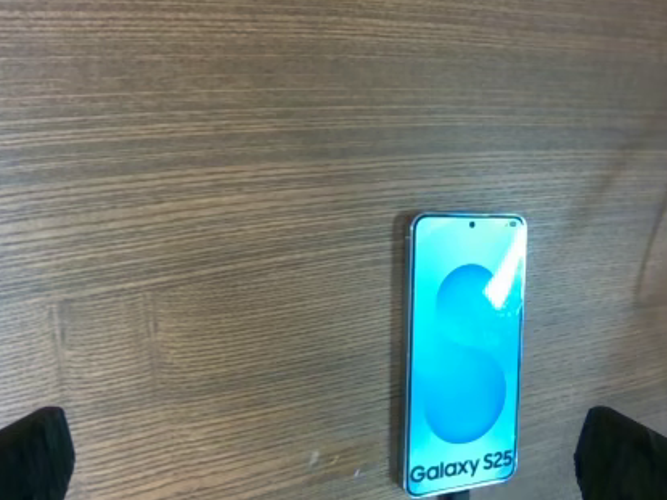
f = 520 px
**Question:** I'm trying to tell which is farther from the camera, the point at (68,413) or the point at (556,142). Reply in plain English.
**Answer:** The point at (556,142) is deeper.

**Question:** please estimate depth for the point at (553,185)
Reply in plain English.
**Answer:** Estimated at 11.7 inches.

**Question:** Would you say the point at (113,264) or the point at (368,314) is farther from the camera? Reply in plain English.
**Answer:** The more distant is the point at (368,314).

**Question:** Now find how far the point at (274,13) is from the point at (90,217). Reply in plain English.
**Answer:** Straight line: 4.7 inches.

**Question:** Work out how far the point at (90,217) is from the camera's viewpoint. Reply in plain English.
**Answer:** Roughly 8.3 inches.

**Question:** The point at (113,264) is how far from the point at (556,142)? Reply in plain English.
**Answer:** Around 9.6 inches.

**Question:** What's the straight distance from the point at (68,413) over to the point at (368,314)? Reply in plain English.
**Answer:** Close to 5.5 inches.

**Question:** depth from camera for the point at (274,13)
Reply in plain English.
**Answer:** About 9.2 inches.

